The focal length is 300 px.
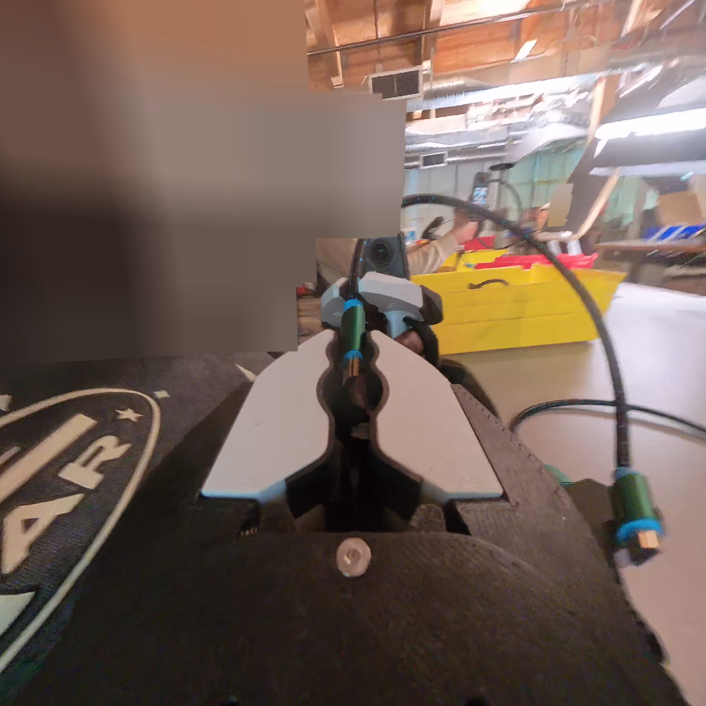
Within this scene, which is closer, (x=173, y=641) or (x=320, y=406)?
(x=173, y=641)

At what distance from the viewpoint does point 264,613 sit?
0.143 feet

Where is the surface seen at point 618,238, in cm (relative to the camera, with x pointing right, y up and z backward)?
(378.0, 163.7, -422.1)

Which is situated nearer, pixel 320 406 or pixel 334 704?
pixel 334 704

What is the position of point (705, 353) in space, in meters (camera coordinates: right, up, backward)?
(0.484, 0.000, -0.407)

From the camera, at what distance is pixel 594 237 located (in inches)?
150.85

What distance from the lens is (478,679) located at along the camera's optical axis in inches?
1.51

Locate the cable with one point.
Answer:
(588,305)

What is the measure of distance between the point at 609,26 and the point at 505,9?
1370 mm

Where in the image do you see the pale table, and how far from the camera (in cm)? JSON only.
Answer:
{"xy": [657, 343], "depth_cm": 45.2}

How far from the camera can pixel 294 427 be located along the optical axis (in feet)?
0.259

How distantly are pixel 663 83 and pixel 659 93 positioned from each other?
3.956 metres

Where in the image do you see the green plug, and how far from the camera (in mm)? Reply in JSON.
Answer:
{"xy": [352, 330], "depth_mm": 132}

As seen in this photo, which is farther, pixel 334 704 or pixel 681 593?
pixel 681 593

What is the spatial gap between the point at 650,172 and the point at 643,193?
5.484 metres

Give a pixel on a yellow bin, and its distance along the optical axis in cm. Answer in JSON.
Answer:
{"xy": [516, 313], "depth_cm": 44.2}

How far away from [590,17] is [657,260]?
12.762ft

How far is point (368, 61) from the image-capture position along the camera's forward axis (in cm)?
418.1

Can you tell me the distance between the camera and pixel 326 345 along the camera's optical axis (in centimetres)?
11.3

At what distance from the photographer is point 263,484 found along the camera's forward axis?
0.065m

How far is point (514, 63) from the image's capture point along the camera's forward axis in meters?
3.674
